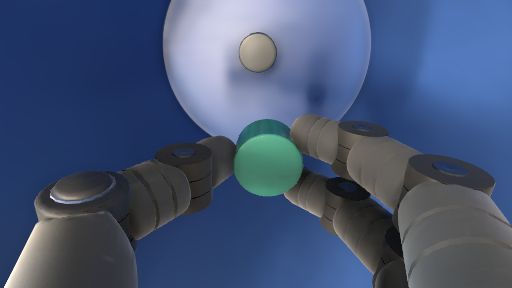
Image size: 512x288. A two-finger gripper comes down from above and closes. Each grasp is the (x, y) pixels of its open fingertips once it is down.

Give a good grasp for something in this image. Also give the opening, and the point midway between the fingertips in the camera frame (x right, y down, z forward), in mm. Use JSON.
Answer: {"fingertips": [[229, 43], [286, 59]], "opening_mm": 57, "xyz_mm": [2, -88, 273]}

